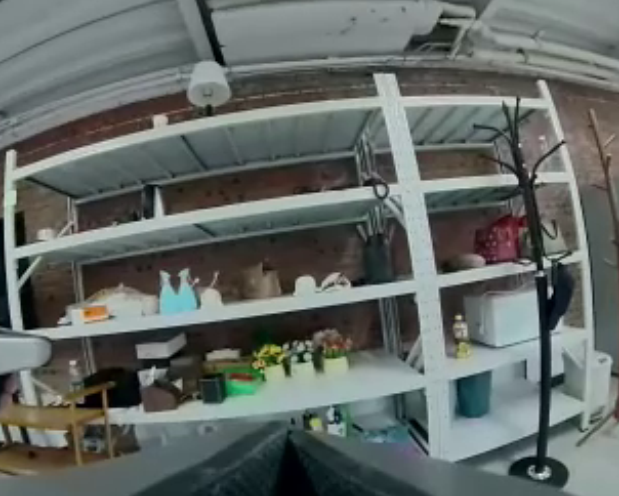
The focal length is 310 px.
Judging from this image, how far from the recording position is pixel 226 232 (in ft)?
5.749

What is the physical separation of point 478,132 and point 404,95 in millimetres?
583

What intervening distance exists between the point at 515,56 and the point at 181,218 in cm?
252.6

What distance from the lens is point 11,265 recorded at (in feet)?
3.812

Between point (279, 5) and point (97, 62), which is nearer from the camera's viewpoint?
point (279, 5)

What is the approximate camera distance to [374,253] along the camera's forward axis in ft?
4.359

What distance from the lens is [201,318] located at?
1.196m

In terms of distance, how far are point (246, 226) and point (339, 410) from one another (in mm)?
1127

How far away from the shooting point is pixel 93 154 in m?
1.259

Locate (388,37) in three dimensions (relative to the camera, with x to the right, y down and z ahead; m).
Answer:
(0.511, -1.359, 1.800)

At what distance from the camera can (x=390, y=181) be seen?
1.955 metres

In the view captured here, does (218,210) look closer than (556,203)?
Yes

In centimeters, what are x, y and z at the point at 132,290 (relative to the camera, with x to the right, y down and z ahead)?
(-102.2, 23.0, 162.2)

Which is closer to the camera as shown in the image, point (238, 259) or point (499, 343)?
point (499, 343)

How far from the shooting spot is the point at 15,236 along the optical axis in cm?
129.3

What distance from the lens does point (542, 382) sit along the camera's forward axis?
1.114 metres

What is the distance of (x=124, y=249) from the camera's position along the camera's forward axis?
165.5cm

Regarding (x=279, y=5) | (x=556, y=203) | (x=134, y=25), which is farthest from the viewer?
(x=556, y=203)

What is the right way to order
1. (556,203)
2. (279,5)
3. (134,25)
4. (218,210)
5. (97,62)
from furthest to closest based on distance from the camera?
(556,203) → (97,62) → (134,25) → (279,5) → (218,210)

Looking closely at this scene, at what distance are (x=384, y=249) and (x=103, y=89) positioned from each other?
2097 millimetres

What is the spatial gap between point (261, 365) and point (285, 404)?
0.936ft

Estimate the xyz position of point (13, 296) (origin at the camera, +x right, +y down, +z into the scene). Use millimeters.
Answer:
(-1456, 205, 1150)

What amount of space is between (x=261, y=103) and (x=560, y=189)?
2.340 m
